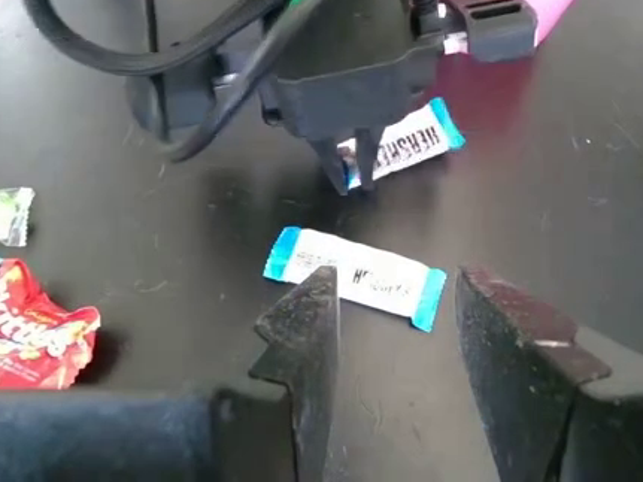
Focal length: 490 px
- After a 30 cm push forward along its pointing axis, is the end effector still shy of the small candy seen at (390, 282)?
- No.
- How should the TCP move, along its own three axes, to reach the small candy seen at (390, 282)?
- Right: 1.2 cm, down: 7.1 cm, forward: 13.3 cm.
